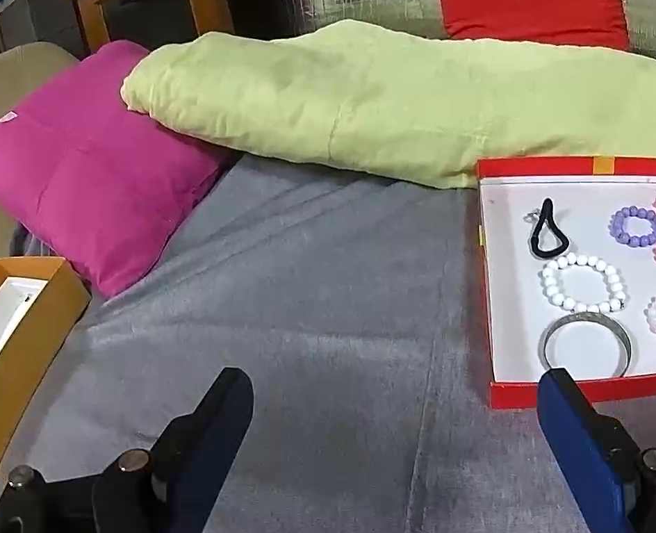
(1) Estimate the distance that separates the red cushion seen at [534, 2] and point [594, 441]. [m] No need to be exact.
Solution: 0.92 m
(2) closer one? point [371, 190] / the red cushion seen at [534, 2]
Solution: point [371, 190]
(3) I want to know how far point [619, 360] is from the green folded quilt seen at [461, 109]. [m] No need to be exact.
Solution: 0.29 m
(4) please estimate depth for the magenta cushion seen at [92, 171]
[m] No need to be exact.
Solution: 0.45 m
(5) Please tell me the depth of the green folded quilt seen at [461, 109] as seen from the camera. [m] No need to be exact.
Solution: 0.40 m
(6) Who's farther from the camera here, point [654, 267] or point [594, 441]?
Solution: point [654, 267]
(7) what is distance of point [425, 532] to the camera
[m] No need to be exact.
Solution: 0.19 m
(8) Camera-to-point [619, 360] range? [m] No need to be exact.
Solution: 0.23 m
